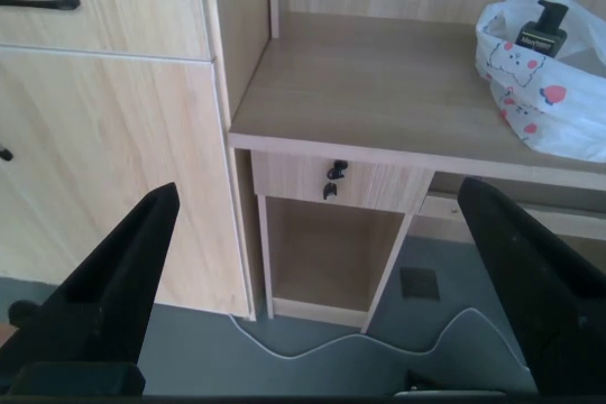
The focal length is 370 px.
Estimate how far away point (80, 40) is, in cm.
47.4
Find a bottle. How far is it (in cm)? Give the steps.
Location: (541, 37)
Opposite edges: (531, 21), (566, 34)
Size in the image = √((566 − 531)² + (34 − 21)²) = 37 px
Real size ≈ 5.5 cm
Distance from the camera = focal length × real size / size in the image = 370 × 5.5 / 37 = 55.0 cm
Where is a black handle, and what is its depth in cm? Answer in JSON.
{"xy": [2, 152], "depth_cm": 62.8}
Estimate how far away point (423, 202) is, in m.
0.614
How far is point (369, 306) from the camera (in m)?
0.941
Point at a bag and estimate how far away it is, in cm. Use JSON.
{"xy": [568, 97], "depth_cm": 48.5}
